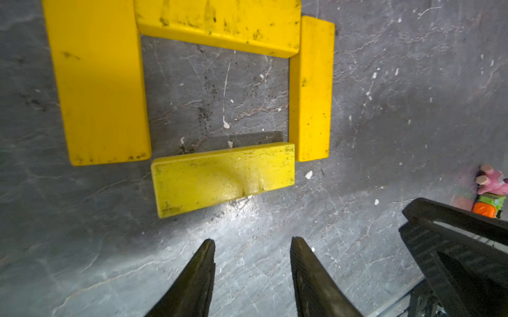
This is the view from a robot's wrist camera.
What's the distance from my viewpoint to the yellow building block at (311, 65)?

11.9 cm from the camera.

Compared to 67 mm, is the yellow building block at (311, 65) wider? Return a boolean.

False

